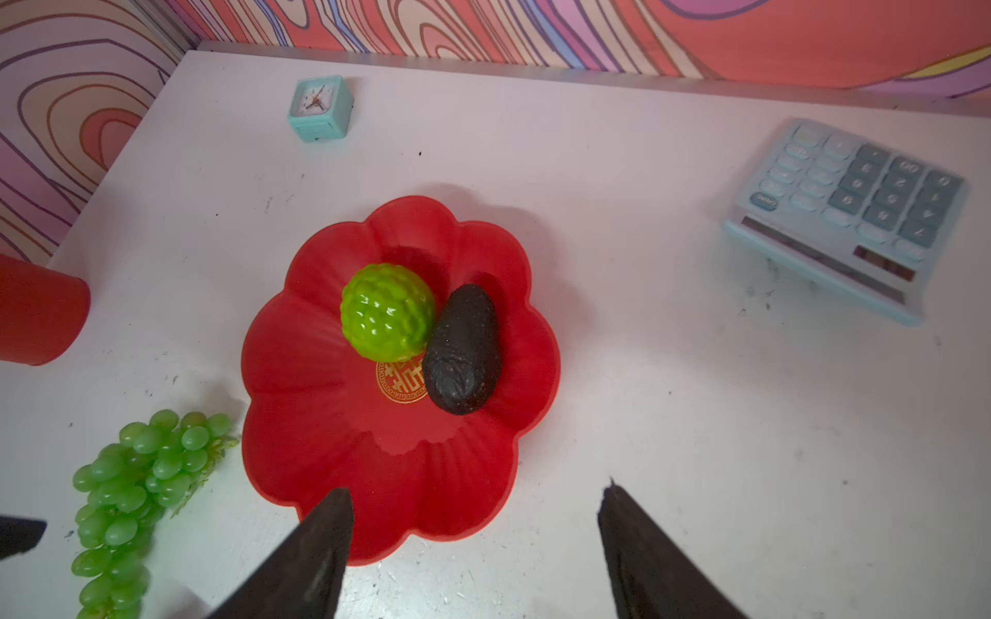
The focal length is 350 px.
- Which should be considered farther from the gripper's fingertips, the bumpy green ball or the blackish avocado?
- The bumpy green ball
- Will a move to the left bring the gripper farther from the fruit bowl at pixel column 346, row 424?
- No
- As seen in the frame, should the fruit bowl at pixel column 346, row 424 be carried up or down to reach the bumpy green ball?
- Up
